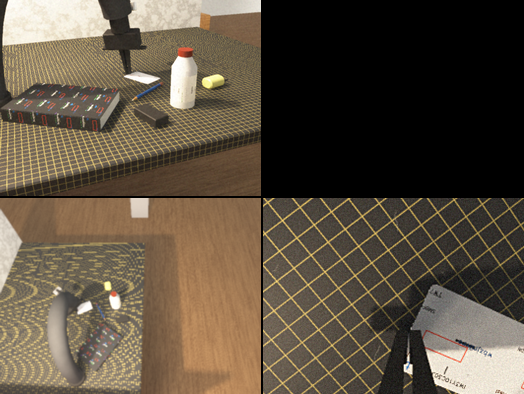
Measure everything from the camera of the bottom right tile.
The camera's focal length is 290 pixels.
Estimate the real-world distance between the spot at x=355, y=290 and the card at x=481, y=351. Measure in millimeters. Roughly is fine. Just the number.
82
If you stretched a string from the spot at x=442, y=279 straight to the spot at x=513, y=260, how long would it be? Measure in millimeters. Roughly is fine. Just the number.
43
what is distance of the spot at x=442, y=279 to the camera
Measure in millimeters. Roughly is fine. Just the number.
164
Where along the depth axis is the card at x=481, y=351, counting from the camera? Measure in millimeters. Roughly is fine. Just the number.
172
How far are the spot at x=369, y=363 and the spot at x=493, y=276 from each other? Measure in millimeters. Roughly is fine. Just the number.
88
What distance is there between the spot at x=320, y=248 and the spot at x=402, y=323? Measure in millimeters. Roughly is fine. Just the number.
62
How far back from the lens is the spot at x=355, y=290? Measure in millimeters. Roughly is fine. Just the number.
163
